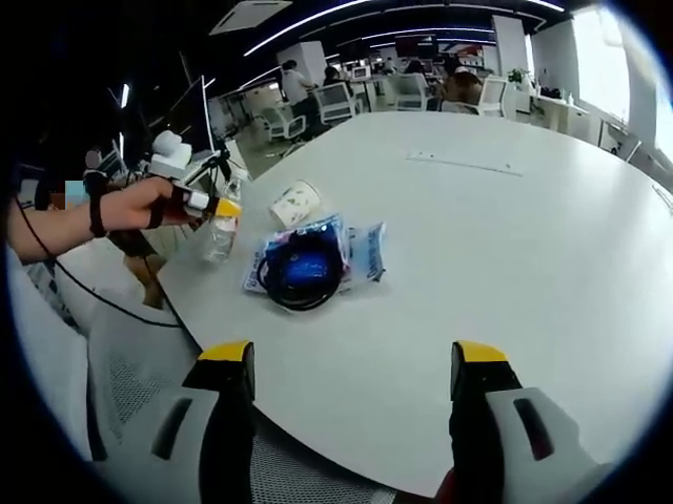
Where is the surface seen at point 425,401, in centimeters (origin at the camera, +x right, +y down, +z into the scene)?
(7.2, 14.1, 15.6)

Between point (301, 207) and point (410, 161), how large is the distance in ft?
0.958

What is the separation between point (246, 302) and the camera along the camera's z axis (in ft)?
0.956

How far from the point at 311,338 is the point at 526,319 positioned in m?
0.246

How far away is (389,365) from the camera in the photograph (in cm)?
19.2

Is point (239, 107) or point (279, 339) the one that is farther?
point (239, 107)

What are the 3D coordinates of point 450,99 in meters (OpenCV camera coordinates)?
(1.134, -1.595, 1.822)

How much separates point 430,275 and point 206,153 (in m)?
0.623

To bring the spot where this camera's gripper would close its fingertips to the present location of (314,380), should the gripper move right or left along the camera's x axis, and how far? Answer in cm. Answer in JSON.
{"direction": "left", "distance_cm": 4.3}

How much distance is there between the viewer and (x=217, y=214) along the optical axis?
310mm

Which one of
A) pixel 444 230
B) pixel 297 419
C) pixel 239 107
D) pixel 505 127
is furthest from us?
pixel 239 107

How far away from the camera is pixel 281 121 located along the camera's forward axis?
2.633 metres

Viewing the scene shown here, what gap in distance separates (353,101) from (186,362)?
306.9cm

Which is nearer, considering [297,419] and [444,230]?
[297,419]

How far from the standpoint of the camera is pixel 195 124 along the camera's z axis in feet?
1.524

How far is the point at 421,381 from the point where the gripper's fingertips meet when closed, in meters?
0.103

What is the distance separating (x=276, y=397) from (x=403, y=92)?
3028 mm

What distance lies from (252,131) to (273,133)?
7.791ft

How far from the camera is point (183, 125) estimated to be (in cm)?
50.2

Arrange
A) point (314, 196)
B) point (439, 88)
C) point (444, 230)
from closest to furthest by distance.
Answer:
point (444, 230) < point (314, 196) < point (439, 88)

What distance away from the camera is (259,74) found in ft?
13.082

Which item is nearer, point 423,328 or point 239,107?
point 423,328

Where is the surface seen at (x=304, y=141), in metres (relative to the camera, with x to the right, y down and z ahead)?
(-0.602, -1.530, 2.944)

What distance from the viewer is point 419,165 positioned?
46.6 cm

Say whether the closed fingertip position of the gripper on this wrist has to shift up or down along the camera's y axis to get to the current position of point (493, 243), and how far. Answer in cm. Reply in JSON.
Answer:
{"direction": "up", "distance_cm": 6.0}

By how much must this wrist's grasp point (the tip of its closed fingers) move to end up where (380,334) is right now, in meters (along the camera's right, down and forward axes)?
(0.025, 0.038, 0.092)

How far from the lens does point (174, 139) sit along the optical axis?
233 millimetres
